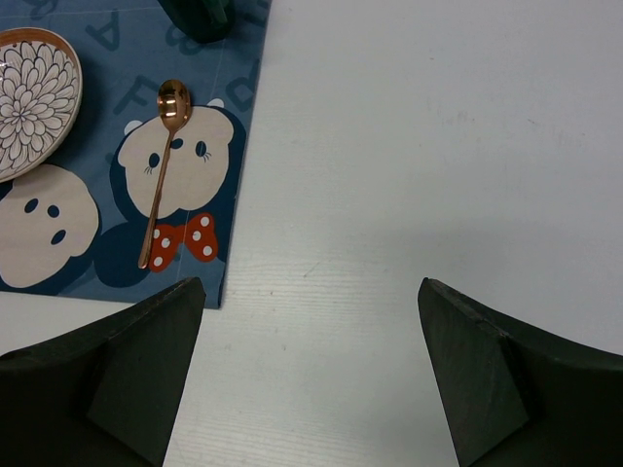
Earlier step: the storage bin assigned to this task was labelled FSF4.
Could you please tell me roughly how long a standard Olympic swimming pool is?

50 metres

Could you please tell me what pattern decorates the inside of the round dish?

A flower-petal pattern

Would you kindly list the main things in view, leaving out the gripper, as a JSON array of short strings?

["round dish", "spoon", "blue mat", "dark green object", "white table"]

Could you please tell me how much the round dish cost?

I'm afraid the photo can't tell me what the dish cost.

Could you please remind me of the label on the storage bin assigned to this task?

FSF4

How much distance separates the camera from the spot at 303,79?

About 41.9 centimeters

